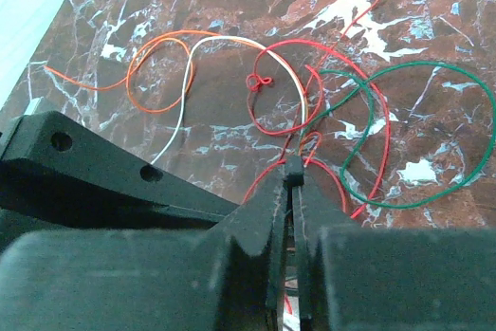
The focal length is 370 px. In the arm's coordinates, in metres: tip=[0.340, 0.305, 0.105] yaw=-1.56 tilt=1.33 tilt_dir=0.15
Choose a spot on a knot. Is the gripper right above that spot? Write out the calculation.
Knot: at (255, 82)
Going straight down, the gripper lands at: (362, 211)
Gap right in the picture ≈ -0.079 m
Gap up in the picture ≈ 0.110 m
Picture right, in the arm's axes = (cos(yaw), sin(yaw)) = (cos(-1.56), sin(-1.56)) = (0.011, -1.000)
Picture up, in the arm's axes = (-sin(yaw), cos(yaw)) = (1.000, 0.011)
Move = gap right × picture right + gap up × picture up = -0.079 × (0.011, -1.000) + 0.110 × (1.000, 0.011) = (0.109, 0.080) m
Goal = tip + move = (0.340, 0.305) + (0.109, 0.080) = (0.449, 0.385) m
Length of the move = √(0.109² + 0.080²) = 0.135 m
Lined up (within 0.02 m)? 0.135 ≥ 0.02, so no
